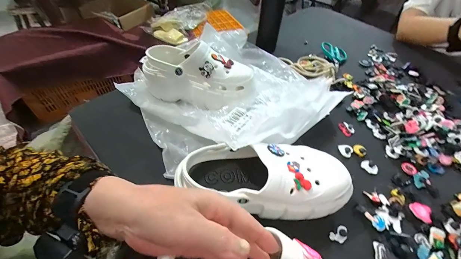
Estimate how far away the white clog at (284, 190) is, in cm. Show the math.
Edges: (174, 176), (353, 185)
Physical span ≈ 26.2 cm
Apparent span = √((353 − 174)² + (185 − 176)²) = 179 px
Focal length ≈ 220 px
Depth = focal length × physical span ÷ apparent span = 220 × 26.2 ÷ 179 = 32.2 cm
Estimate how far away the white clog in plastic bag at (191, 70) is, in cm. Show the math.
Edges: (145, 82), (252, 70)
Physical span ≈ 23.5 cm
Apparent span = √((252 − 145)² + (82 − 70)²) = 108 px
Depth = focal length × physical span ÷ apparent span = 220 × 23.5 ÷ 108 = 47.9 cm
